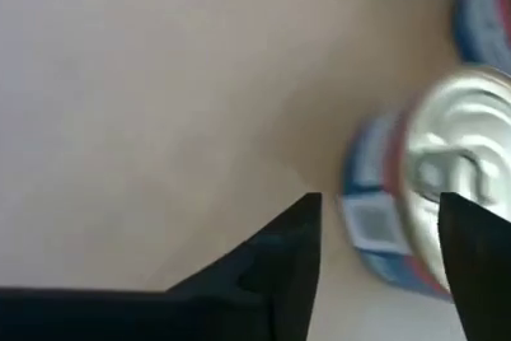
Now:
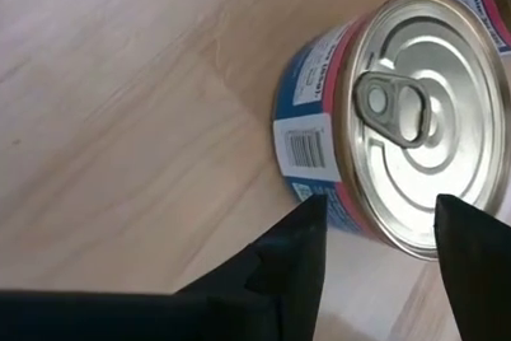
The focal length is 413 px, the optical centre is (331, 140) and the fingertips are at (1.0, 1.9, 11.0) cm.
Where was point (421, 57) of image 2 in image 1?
[469, 127]
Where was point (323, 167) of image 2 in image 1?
[392, 241]
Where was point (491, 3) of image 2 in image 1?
out of view
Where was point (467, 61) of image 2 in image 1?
out of view
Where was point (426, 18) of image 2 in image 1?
[469, 91]
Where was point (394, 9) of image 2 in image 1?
[438, 91]
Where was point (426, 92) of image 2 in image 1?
[478, 159]
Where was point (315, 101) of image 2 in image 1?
[377, 181]
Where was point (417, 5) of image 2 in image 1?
[459, 82]
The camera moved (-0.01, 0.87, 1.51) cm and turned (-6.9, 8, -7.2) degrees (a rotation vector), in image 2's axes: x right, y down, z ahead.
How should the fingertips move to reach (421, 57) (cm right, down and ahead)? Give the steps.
Same point in image 1: (469, 127)
Lens distortion: small
Without the rotation = (469, 127) rotated by (6.9, -8, 7.2) degrees = (412, 92)
Parallax in y = 92 - 57 = 35 px
Pixels from centre = 92 - 140 = -48 px
Depth = (focal length * move down - pixels from centre * move ahead) / parallax = (413 * 0.87 - (-48) * 1.51) / 35 = (359.31 - (-72.48)) / 35 = 431.79 / 35 = 12.3 cm
Right of the camera = (x - centre x) * depth / focal length = (421 - 331) * 12.3 / 413 = 2.7 cm
Down from the camera = (y - centre y) * depth / focal length = (57 - 140) * 12.3 / 413 = -2.5 cm
From the fingertips = (right, down, depth) - fingertips = (2.7, -2.5, 12.3) - (1.0, 1.9, 11.0) = (1.7, -4.4, 1.3) cm
If I closed now, would that point be between the fingertips? no
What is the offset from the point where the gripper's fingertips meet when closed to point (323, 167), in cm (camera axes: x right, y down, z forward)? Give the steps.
Same point in image 1: (392, 241)
Lens distortion: small
Without the rotation = (392, 241) rotated by (6.9, -8, 7.2) degrees = (324, 192)
Parallax in y = 192 - 167 = 25 px
Pixels from centre = 192 - 140 = 52 px
Depth = (focal length * move down - pixels from centre * move ahead) / parallax = (413 * 0.87 - 52 * 1.51) / 25 = (359.31 - 78.52) / 25 = 280.79 / 25 = 11.2 cm
Right of the camera = (x - centre x) * depth / focal length = (323 - 331) * 11.2 / 413 = -0.2 cm
Down from the camera = (y - centre y) * depth / focal length = (167 - 140) * 11.2 / 413 = 0.7 cm
From the fingertips = (right, down, depth) - fingertips = (-0.2, 0.7, 11.2) - (1.0, 1.9, 11.0) = (-1.2, -1.2, 0.2) cm
If I closed now, would that point be between the fingertips? maybe
